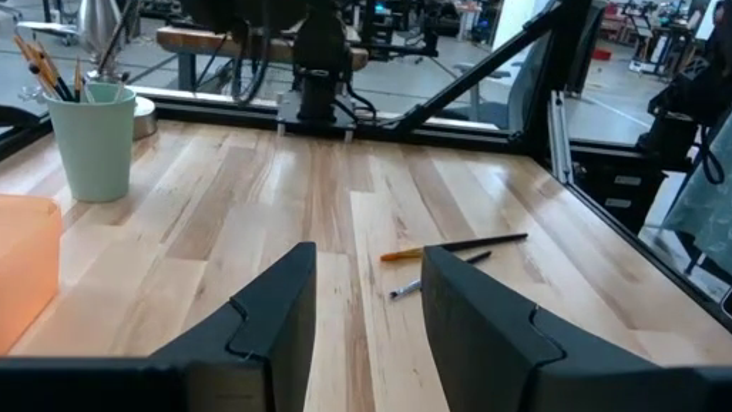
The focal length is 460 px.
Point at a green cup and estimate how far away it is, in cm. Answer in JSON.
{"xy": [93, 124], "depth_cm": 43.4}
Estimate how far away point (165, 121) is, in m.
0.74
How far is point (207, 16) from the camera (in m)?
0.42
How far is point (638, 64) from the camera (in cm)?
406.6
